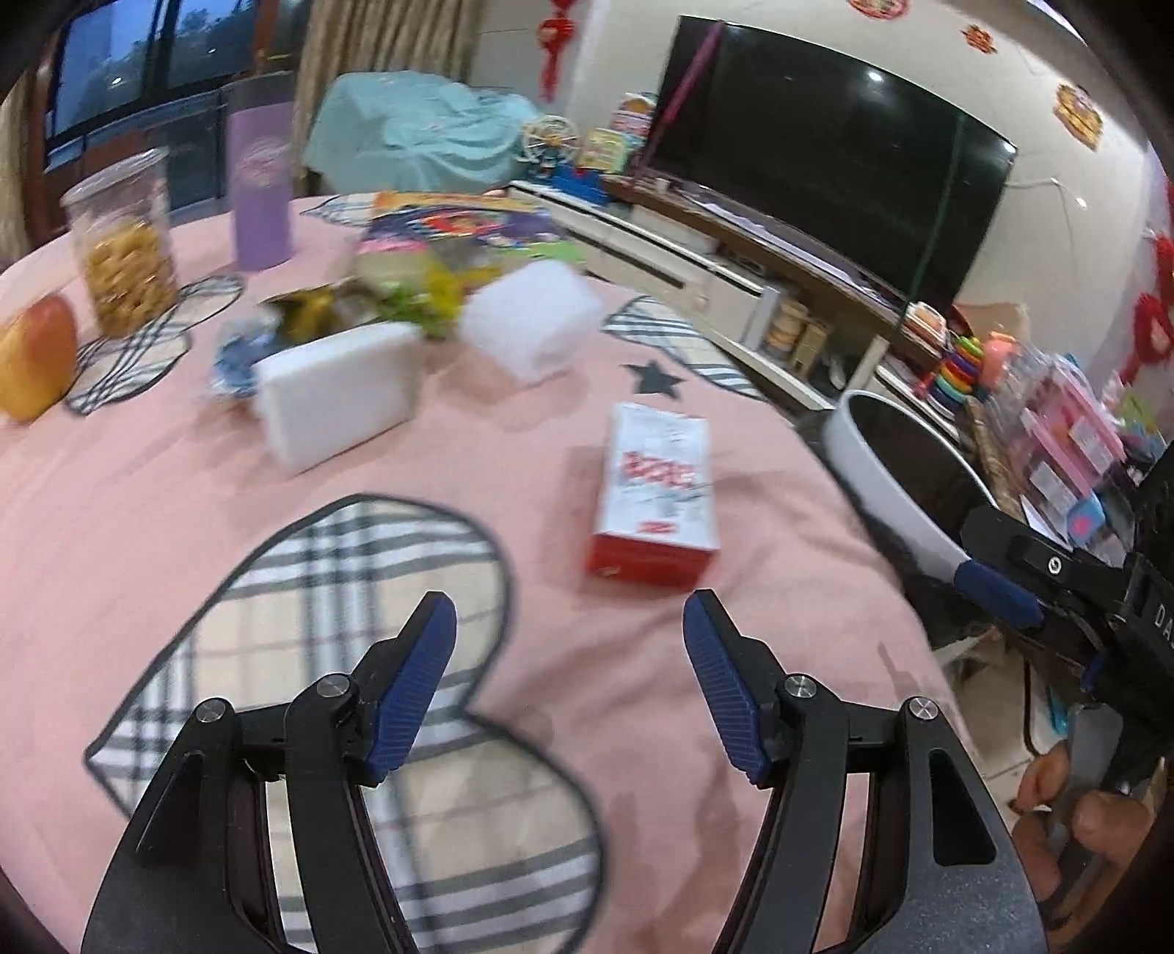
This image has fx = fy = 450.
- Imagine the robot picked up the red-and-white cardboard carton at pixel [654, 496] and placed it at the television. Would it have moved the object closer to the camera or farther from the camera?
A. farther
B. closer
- A. farther
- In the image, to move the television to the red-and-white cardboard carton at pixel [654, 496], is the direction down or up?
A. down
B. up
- A. down
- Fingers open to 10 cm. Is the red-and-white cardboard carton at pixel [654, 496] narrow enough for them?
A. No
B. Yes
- B. Yes
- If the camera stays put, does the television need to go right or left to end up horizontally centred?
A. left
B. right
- A. left
